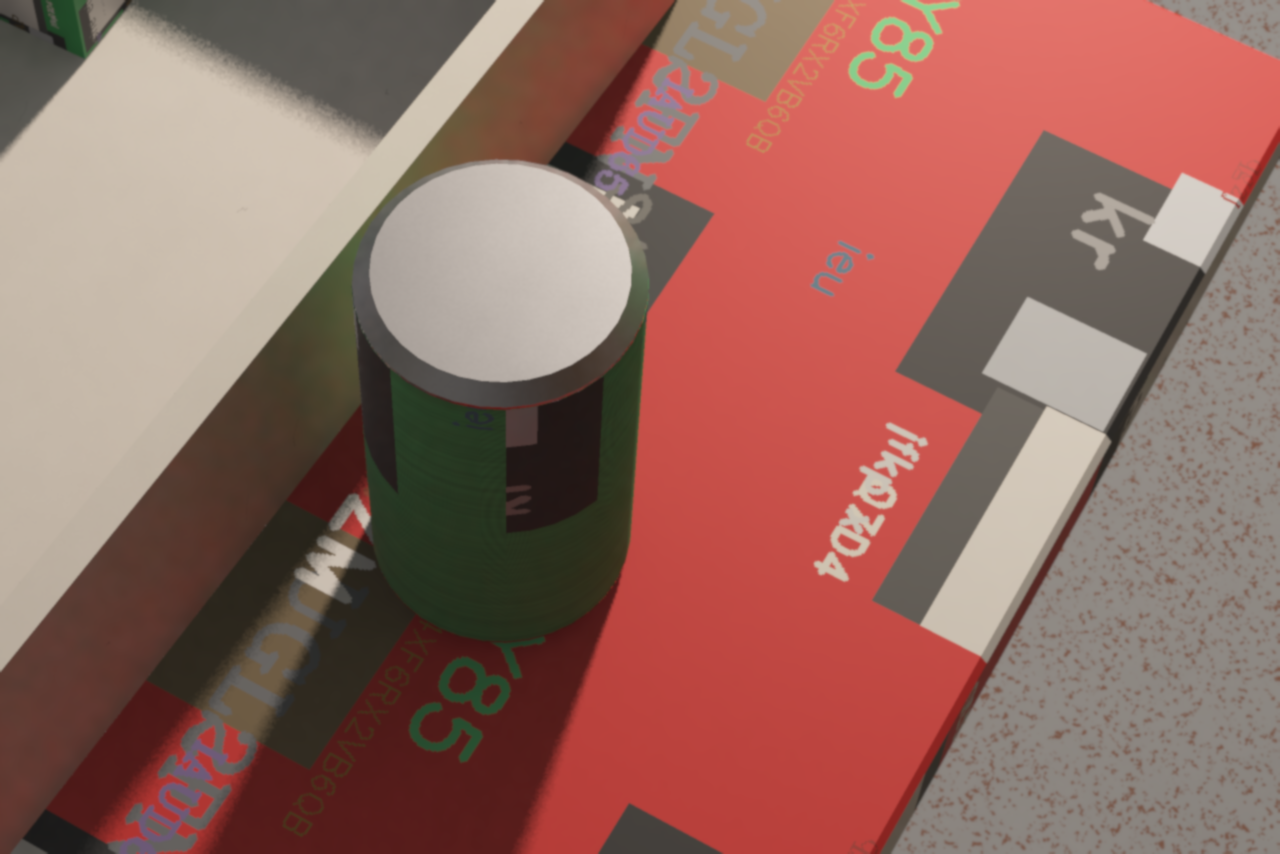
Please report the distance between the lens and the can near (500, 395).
Depth: 640 millimeters.
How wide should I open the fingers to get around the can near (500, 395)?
That'd be about 64 millimeters.
